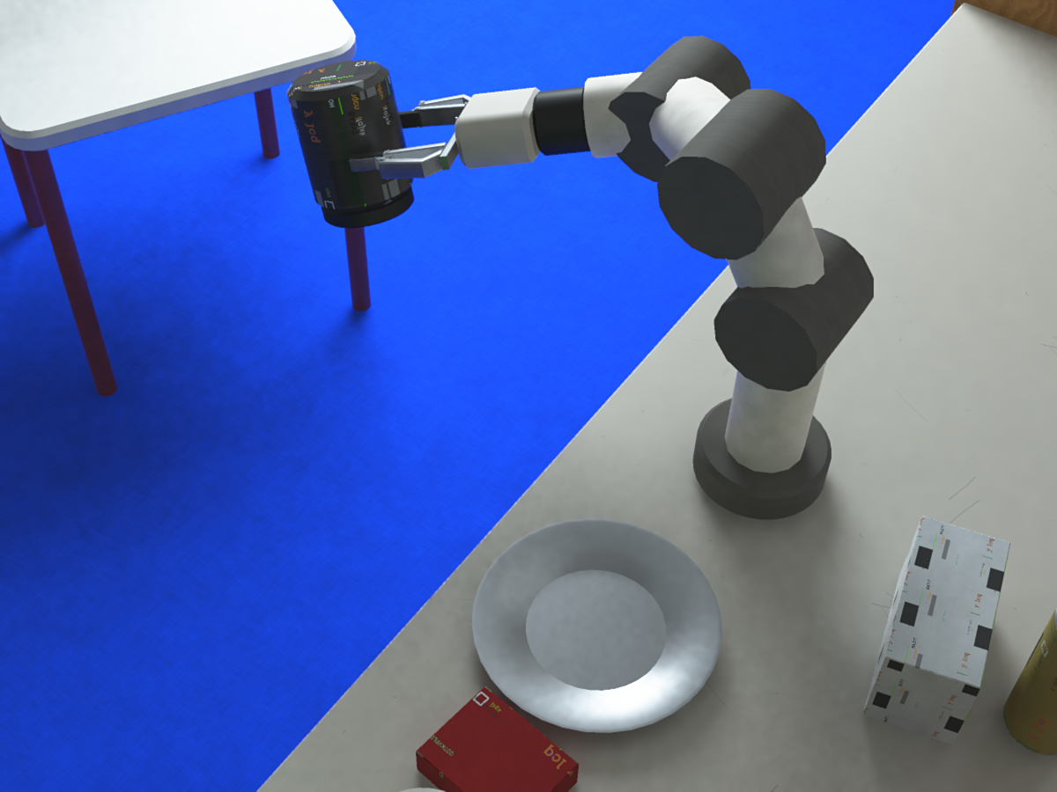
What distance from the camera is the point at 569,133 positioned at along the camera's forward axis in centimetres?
115.5

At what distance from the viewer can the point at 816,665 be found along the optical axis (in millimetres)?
1069

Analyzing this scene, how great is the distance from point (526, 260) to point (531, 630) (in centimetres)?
119.5

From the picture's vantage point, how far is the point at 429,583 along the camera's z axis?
182.7cm

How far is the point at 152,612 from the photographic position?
5.874 ft

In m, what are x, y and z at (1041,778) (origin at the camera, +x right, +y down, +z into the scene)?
(0.356, 0.265, 1.013)

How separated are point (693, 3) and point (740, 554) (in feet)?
5.741

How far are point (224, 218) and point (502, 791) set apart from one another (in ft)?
4.821

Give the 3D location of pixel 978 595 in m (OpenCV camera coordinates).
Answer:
(0.313, 0.139, 1.017)

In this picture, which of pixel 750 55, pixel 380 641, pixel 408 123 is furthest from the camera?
pixel 750 55

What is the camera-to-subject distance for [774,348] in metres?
1.020

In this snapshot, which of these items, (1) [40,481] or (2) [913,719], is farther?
(1) [40,481]

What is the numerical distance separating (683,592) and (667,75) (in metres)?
0.394

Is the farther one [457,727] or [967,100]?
[967,100]

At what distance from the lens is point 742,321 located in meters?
1.021

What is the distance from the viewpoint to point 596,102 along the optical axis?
3.741ft

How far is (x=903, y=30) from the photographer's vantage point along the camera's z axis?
8.600ft
